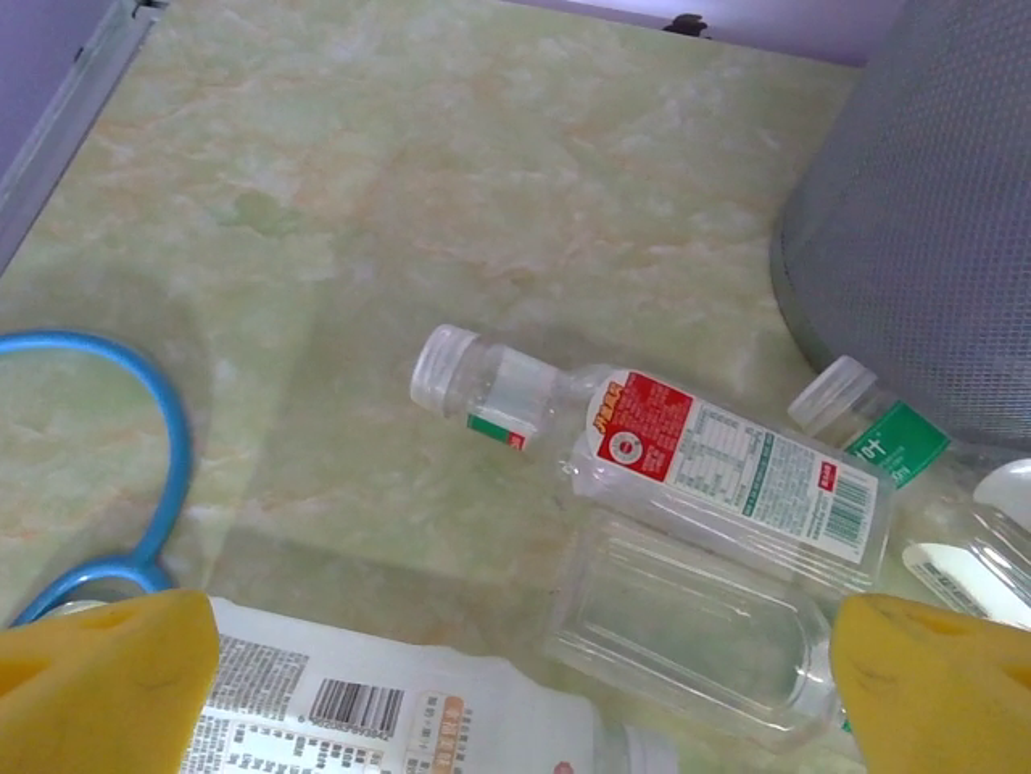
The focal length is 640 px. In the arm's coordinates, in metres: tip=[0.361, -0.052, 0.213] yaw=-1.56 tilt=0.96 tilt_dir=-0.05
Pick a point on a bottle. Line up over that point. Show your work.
Bottle: pixel (775, 500)
Where the gripper would land: (483, 653)
Offset right in the image ~ 0.111 m
Offset up in the image ~ 0.054 m
Image right, in the arm's axes = (cos(yaw), sin(yaw)) = (cos(-1.56), sin(-1.56)) = (0.011, -1.000)
Image up, in the arm's axes = (-sin(yaw), cos(yaw)) = (1.000, 0.011)
Move = offset right * image right + offset up * image up = 0.111 * (0.011, -1.000) + 0.054 * (1.000, 0.011) = (0.055, -0.110) m
New position = tip + move = (0.361, -0.052) + (0.055, -0.110) = (0.416, -0.162) m
Length of the move = sqrt(0.055**2 + (-0.110)**2) = 0.123 m
Lined up already (within 0.02 m)? 0.123 >= 0.02, so no
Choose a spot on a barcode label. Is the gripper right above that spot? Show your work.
Barcode label: pixel (356, 708)
Where the gripper would land: (483, 653)
Offset right in the image ~ -0.042 m
Offset up in the image ~ -0.021 m
Image right, in the arm's axes = (cos(yaw), sin(yaw)) = (cos(-1.56), sin(-1.56)) = (0.011, -1.000)
Image up, in the arm's axes = (-sin(yaw), cos(yaw)) = (1.000, 0.011)
Move = offset right * image right + offset up * image up = -0.042 * (0.011, -1.000) + (-0.021) * (1.000, 0.011) = (-0.021, 0.042) m
New position = tip + move = (0.361, -0.052) + (-0.021, 0.042) = (0.340, -0.010) m
Length of the move = sqrt((-0.021)**2 + 0.042**2) = 0.047 m
Lined up (within 0.02 m)? 0.047 >= 0.02, so no
